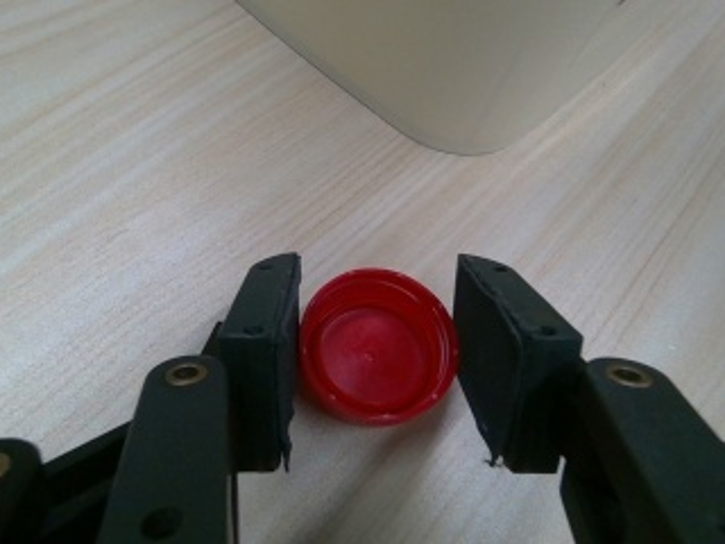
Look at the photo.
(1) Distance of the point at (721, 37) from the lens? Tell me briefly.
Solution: Depth: 0.199 m.
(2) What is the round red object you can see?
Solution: A plastic bottle cap
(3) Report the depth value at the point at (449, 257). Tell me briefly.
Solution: Depth: 0.129 m.
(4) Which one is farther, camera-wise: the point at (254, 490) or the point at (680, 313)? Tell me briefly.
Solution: the point at (680, 313)
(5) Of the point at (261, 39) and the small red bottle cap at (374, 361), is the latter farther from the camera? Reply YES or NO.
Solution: NO.
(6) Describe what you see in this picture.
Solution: A red plastic bottle cap sits between the two black fingers of my gripper on a pale wood-grain surface, with part of a smooth beige object behind it.
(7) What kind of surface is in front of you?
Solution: It is a light surface with a wood-grain pattern.
